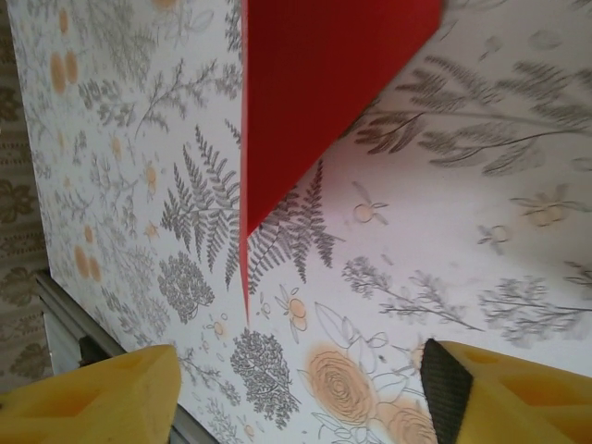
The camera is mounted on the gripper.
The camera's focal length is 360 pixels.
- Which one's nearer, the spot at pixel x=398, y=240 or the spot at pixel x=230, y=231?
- the spot at pixel x=398, y=240
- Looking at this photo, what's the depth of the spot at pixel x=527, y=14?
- 103 mm
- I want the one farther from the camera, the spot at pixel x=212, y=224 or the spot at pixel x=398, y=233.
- the spot at pixel x=212, y=224
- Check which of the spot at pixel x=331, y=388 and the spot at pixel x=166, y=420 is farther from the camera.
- the spot at pixel x=331, y=388
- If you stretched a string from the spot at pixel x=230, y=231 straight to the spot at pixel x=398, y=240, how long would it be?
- 107 mm
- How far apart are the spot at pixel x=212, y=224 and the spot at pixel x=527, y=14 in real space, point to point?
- 183 mm
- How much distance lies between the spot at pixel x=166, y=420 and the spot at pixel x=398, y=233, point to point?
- 101 mm
